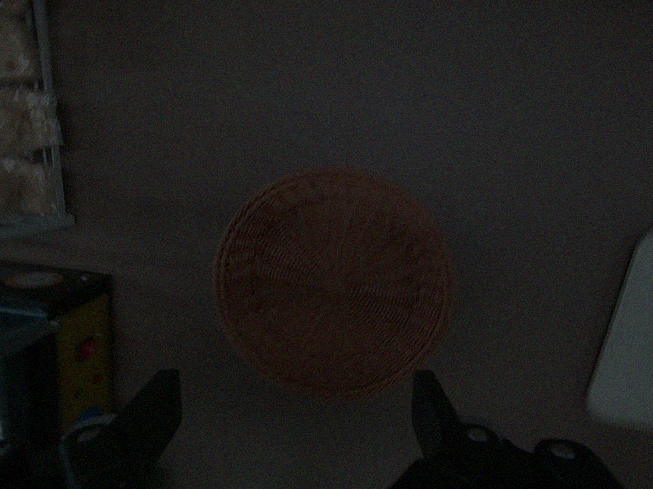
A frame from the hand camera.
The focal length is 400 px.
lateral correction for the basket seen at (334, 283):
Right.
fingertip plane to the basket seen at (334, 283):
34.8 centimeters.
